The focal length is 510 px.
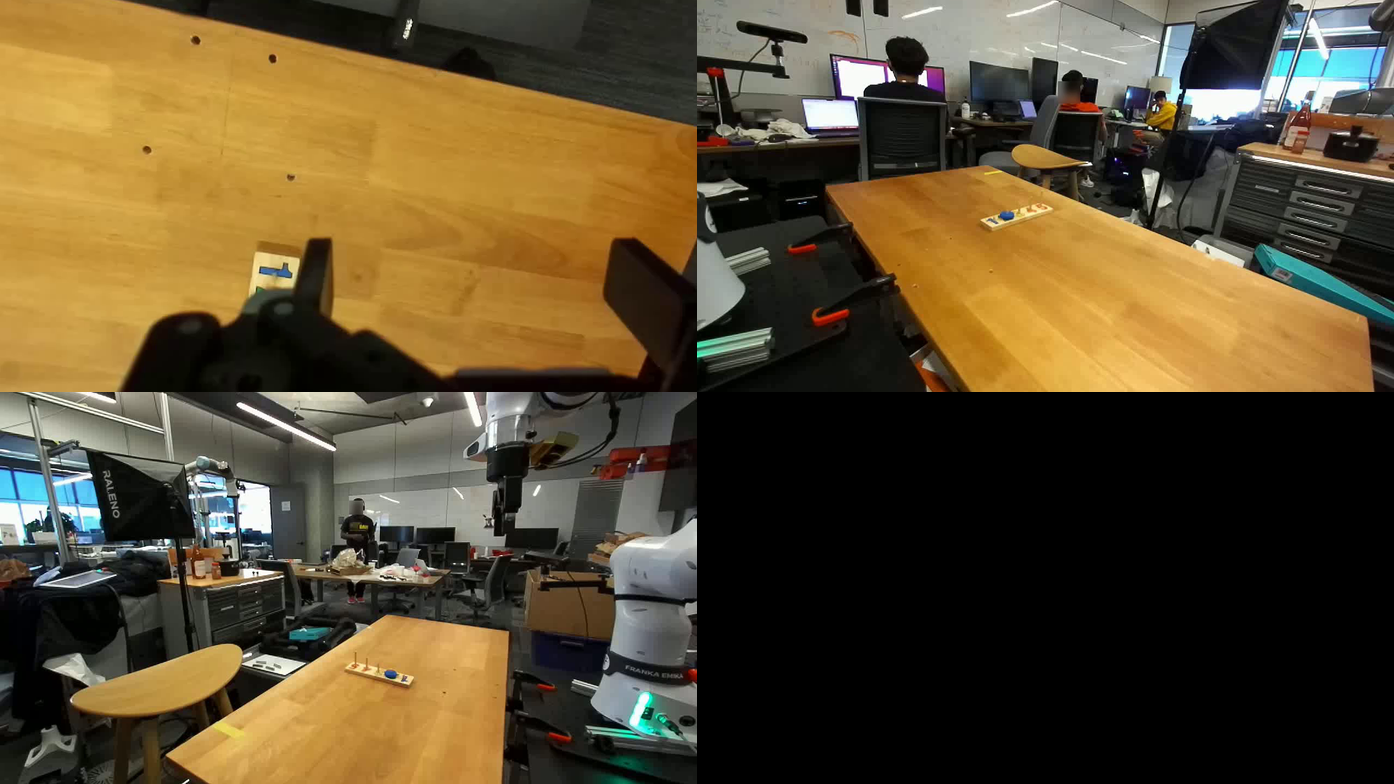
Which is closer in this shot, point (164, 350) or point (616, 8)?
point (164, 350)

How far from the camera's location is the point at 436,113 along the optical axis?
1.868 ft

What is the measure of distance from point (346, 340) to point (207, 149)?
52.2cm

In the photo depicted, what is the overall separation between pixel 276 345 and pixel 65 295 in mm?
635

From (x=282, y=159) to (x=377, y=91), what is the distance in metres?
0.133

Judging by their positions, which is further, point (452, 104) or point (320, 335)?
point (452, 104)

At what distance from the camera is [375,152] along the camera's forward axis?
58.4cm

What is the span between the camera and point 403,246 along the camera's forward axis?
2.031 ft

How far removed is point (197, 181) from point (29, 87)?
197 millimetres

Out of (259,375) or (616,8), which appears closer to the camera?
(259,375)

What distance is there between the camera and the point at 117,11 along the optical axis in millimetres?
544

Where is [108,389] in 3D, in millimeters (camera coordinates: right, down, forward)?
(-310, 251, 685)

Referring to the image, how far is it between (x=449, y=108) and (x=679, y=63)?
3.745ft

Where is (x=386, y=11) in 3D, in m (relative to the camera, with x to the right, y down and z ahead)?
(0.042, -0.201, 0.557)

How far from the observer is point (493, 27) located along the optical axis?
0.559 m

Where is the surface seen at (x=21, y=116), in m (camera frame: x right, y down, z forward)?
(-0.352, -0.086, 0.579)

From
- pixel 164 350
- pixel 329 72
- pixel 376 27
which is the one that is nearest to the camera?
pixel 164 350

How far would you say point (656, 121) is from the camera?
1.859 ft

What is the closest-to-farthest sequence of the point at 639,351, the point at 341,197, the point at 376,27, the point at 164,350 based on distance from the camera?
the point at 164,350, the point at 341,197, the point at 639,351, the point at 376,27

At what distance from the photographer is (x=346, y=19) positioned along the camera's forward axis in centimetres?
128.3

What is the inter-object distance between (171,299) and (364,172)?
0.947 ft

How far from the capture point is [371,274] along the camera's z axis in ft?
2.068

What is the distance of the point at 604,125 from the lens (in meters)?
0.571
